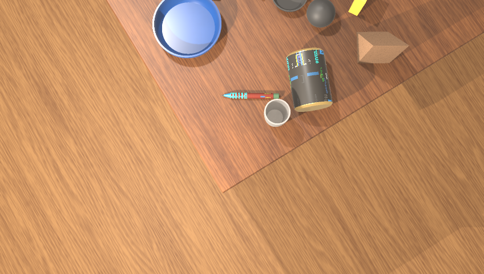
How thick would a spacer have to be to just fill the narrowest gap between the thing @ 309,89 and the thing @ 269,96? about 0.028m
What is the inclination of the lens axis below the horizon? about 84 degrees
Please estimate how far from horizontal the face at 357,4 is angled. about 90 degrees
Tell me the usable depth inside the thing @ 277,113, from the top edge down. about 0.073m
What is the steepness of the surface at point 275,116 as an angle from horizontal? about 0 degrees
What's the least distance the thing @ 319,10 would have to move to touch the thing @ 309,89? about 0.050m
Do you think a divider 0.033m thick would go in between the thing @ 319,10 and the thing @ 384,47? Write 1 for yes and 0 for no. 1
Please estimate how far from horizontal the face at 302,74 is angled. about 26 degrees
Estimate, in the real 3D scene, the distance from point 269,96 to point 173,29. about 0.238m
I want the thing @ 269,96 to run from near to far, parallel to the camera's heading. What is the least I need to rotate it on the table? about 89 degrees
